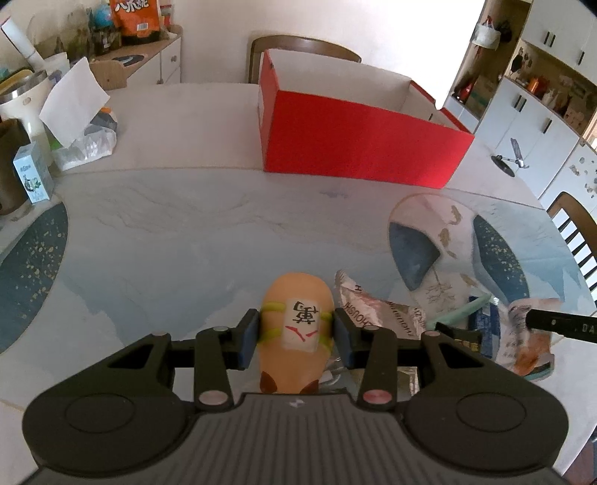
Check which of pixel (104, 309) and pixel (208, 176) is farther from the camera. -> Pixel (208, 176).
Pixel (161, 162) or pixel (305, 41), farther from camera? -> Pixel (305, 41).
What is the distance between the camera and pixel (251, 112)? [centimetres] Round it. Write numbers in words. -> Forty-two centimetres.
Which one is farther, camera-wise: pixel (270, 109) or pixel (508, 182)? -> Pixel (508, 182).
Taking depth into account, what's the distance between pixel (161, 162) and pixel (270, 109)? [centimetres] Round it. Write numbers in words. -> Fifteen centimetres.
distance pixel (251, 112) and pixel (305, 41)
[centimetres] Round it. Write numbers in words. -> Seventy-seven centimetres.
